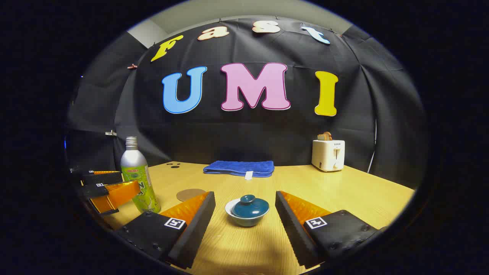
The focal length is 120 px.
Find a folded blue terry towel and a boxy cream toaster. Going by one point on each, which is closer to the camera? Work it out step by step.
Folded blue terry towel: at (239, 168), depth ≈ 61.9 cm
Boxy cream toaster: at (328, 154), depth ≈ 49.6 cm
Comparison: 49.6 < 61.9
Closer: boxy cream toaster
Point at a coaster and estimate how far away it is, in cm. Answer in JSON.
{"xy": [190, 194], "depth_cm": 31.6}
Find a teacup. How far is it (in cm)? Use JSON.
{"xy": [246, 211], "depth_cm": 17.6}
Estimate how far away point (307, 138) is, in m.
0.68
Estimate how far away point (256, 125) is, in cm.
69.8
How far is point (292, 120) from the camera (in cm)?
66.7
